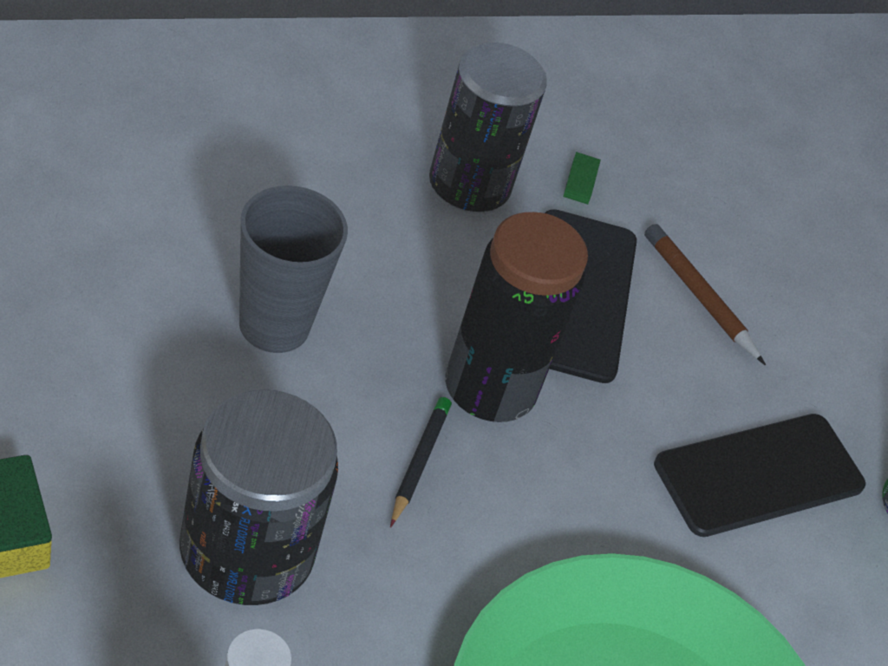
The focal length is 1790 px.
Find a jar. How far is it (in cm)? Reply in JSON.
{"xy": [257, 497], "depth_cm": 102.8}
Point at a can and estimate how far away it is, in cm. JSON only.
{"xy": [486, 127], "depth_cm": 130.2}
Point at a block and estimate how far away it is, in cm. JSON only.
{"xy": [582, 178], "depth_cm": 140.8}
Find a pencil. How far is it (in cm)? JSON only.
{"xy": [421, 457], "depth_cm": 120.6}
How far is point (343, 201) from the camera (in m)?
1.356
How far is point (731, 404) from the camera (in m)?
1.304
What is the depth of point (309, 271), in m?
1.173
